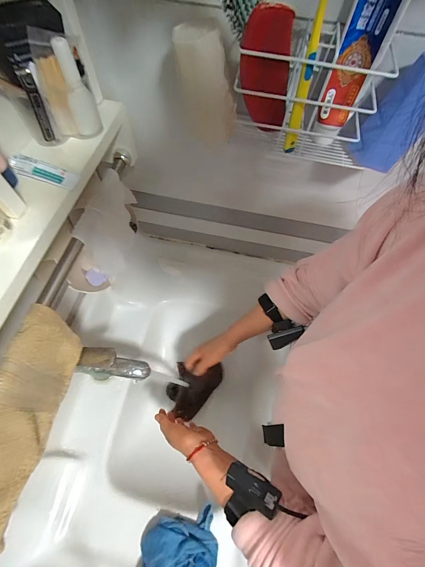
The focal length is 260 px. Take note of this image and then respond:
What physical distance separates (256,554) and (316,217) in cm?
54.0

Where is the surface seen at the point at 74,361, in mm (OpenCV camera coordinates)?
(-220, 126, 406)

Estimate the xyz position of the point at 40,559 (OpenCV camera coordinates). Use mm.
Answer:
(-284, 458, 414)

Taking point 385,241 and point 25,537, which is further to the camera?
point 25,537

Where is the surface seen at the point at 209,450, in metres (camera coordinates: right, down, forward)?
(-0.005, 0.270, 0.406)

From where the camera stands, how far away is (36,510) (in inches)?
17.56

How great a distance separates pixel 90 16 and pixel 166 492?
780 millimetres

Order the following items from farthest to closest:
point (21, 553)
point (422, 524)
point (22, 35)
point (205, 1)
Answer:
1. point (21, 553)
2. point (205, 1)
3. point (22, 35)
4. point (422, 524)

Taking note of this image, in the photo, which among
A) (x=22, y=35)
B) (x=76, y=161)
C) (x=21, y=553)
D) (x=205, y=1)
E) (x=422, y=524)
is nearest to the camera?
(x=422, y=524)

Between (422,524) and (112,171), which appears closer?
(422,524)

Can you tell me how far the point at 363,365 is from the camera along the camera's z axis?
10.01 inches

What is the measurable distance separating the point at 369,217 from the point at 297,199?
0.24 metres

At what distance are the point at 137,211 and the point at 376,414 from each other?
0.59m

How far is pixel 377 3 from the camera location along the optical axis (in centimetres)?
25.5

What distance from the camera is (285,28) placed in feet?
0.77

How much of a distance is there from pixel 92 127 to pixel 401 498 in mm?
499

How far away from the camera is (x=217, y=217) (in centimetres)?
59.0

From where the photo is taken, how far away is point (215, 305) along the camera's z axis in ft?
2.25

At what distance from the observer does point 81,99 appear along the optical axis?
1.030 feet

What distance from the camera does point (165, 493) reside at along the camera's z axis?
505 mm

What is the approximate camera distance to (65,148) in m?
0.34

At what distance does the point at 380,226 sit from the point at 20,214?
383mm
